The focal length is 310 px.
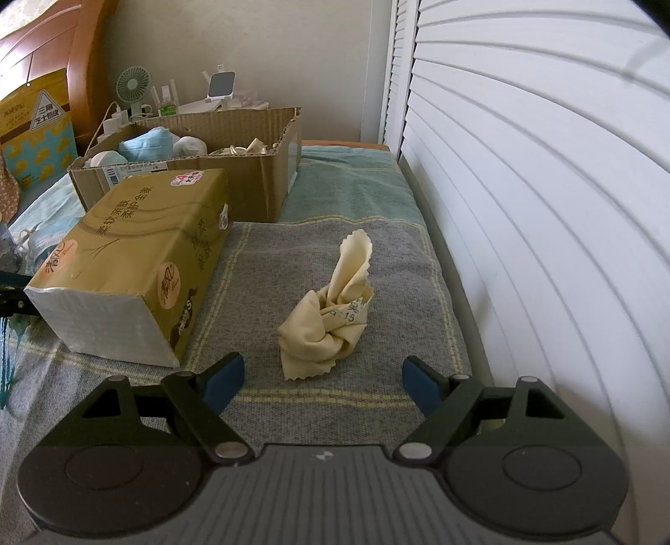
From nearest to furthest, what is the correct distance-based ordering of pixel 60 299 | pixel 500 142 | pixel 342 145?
pixel 60 299, pixel 500 142, pixel 342 145

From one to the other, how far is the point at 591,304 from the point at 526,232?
61 millimetres

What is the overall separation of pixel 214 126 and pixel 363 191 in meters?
0.193

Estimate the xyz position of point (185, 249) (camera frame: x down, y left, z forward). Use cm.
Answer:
(-2.1, 7.5, 15.8)

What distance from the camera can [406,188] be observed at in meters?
0.321

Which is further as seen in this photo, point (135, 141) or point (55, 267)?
point (135, 141)

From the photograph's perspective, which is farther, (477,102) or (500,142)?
(477,102)

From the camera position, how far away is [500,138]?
0.159m

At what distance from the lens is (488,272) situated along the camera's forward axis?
18.4cm

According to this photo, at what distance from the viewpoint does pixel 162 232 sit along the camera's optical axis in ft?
0.481

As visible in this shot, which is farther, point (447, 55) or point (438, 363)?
point (447, 55)

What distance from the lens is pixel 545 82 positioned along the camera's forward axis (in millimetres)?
102

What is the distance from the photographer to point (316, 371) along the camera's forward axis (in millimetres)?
151

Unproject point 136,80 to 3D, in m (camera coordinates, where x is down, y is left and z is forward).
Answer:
(-0.541, 0.486, 0.566)

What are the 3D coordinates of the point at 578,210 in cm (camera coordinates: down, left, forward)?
(-3.3, -10.8, 9.7)

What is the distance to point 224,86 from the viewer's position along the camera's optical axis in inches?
23.99

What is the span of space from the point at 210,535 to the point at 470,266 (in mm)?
225

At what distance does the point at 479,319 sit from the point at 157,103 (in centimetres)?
101.5

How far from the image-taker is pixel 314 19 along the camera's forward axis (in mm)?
637

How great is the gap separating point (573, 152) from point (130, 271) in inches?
8.24

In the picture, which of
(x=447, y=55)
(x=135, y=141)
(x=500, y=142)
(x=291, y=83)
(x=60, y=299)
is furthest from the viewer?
(x=291, y=83)

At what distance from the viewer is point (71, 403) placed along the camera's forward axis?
130 millimetres

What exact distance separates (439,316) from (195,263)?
0.151 meters
